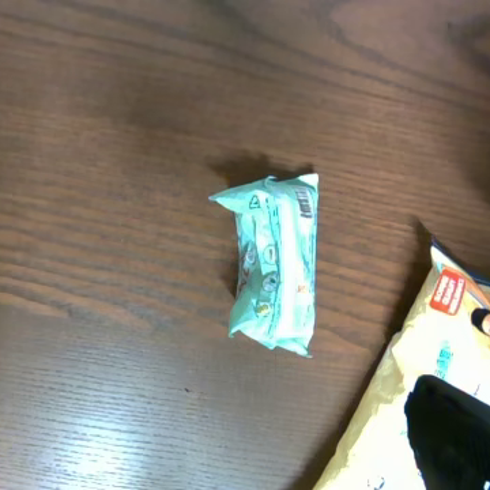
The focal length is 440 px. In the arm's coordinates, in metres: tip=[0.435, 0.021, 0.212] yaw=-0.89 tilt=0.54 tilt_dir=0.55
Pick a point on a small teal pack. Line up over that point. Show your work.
Small teal pack: at (275, 259)
Where the gripper would land: (163, 318)
Error right in the picture ~ 0.070 m
Error up in the picture ~ 0.041 m
Picture right, in the arm's axes = (cos(yaw), sin(yaw)) = (cos(-0.89), sin(-0.89)) = (0.629, -0.777)
Picture up, in the arm's axes = (-sin(yaw), cos(yaw)) = (0.777, 0.629)
Move = error right * picture right + error up * picture up = 0.070 * (0.629, -0.777) + 0.041 * (0.777, 0.629) = (0.076, -0.029) m
Target = tip + move = (0.435, 0.021) + (0.076, -0.029) = (0.511, -0.008) m
Length of the move = sqrt(0.076**2 + (-0.029)**2) = 0.081 m
Lined up already (within 0.02 m)? 0.081 >= 0.02, so no
